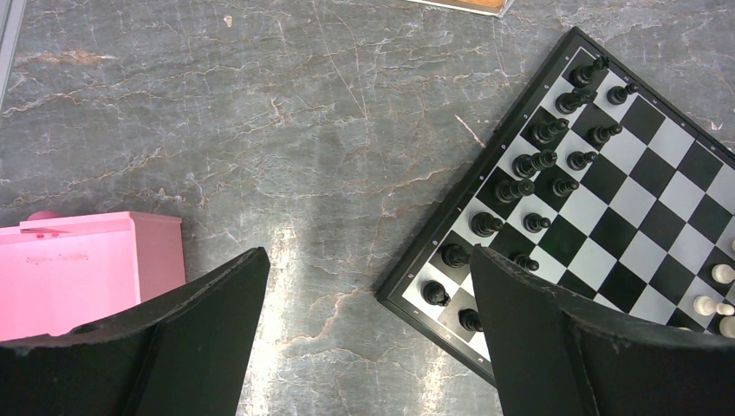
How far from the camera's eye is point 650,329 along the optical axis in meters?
0.071

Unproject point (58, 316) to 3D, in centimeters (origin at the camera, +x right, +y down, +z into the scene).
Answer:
(-23.2, 8.0, 27.3)

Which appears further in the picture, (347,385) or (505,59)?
(505,59)

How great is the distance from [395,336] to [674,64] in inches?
13.69

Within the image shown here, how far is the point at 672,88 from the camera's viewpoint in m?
0.334

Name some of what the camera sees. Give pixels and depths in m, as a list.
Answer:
- board (658, 172): 0.310 m

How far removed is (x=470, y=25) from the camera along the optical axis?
31.9 cm

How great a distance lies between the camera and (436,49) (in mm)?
315

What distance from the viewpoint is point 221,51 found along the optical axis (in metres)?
0.299

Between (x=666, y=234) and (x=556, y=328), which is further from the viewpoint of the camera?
(x=666, y=234)

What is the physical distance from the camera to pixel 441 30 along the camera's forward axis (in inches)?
12.47

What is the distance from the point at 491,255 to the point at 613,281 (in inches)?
9.11

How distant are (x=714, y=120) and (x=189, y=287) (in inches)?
17.37

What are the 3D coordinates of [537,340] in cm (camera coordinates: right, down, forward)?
(4.1, 3.3, 9.3)

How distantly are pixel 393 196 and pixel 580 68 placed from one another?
0.612ft

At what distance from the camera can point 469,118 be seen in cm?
31.4

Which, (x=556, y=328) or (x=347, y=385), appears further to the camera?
(x=347, y=385)

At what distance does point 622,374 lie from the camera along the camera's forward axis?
6.3cm
